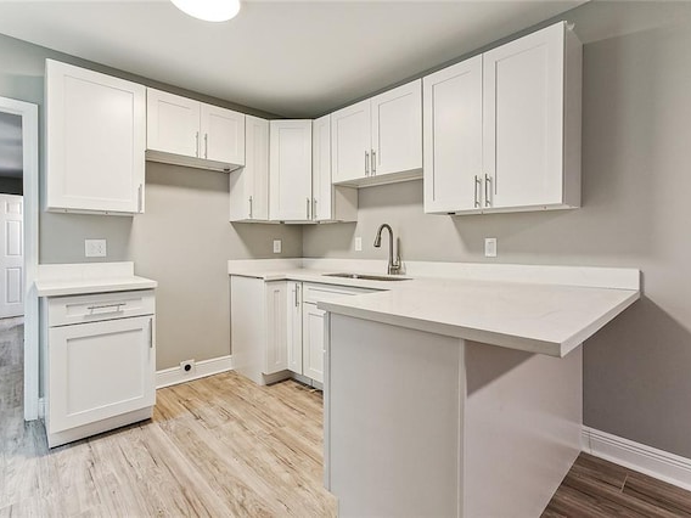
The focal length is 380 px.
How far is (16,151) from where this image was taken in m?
4.85

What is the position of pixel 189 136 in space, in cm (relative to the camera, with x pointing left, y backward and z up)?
(118, -289, 93)

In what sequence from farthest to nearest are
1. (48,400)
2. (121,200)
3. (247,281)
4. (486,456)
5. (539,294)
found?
1. (247,281)
2. (121,200)
3. (48,400)
4. (539,294)
5. (486,456)

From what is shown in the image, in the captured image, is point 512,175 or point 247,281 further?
point 247,281

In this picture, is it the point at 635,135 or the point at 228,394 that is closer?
the point at 635,135

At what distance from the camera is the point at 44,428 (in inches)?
92.1

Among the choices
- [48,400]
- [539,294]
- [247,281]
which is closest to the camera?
[539,294]

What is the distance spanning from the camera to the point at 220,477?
1.86 metres

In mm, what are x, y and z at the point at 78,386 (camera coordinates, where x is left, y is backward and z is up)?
(1502, -2145, -715)

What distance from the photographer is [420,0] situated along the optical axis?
79.7 inches

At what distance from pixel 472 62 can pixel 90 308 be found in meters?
2.60

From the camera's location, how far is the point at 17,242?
6.08 metres

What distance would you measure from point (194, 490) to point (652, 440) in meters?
2.23

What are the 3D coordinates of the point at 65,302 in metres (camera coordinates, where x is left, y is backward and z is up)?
(1.54, -2.10, -0.24)

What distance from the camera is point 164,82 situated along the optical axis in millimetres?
2993

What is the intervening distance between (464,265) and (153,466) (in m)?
2.15

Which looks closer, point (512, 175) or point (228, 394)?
point (512, 175)

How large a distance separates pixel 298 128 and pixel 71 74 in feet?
5.34

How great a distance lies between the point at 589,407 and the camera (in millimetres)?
2102

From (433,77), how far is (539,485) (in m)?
2.24

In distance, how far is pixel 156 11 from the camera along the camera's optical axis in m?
2.09

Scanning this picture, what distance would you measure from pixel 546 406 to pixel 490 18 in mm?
2069

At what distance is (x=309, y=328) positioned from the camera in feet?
9.69
